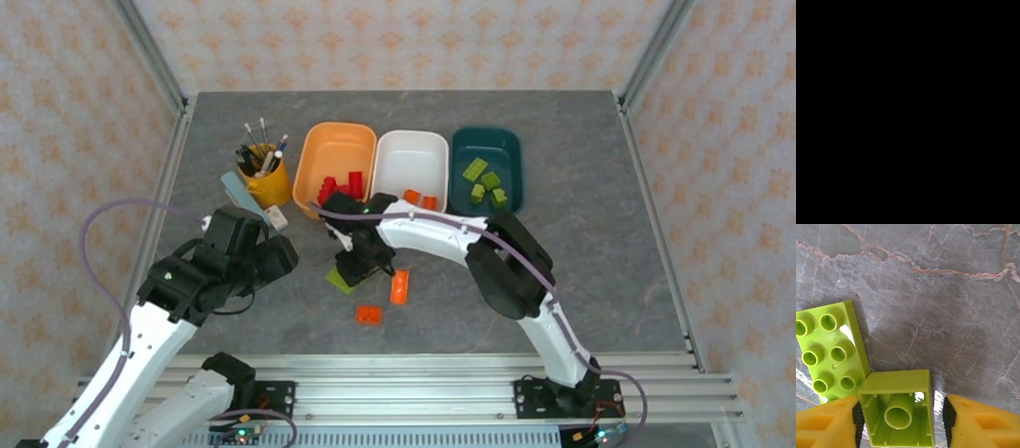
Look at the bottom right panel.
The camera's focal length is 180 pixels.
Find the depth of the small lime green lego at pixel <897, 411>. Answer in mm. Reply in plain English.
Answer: The z-distance from the camera to the small lime green lego at pixel <897, 411> is 92 mm.
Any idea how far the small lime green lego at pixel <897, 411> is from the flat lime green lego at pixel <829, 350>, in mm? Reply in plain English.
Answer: The straight-line distance between the small lime green lego at pixel <897, 411> and the flat lime green lego at pixel <829, 350> is 46 mm.
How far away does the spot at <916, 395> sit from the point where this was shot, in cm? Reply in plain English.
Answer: The distance from the camera to the spot at <916, 395> is 9.9 cm.
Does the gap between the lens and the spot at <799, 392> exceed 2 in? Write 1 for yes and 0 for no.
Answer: 1
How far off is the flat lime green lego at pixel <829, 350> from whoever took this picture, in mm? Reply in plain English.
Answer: The flat lime green lego at pixel <829, 350> has a depth from the camera of 92 mm.
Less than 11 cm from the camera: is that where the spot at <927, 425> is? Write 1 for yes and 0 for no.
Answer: 1
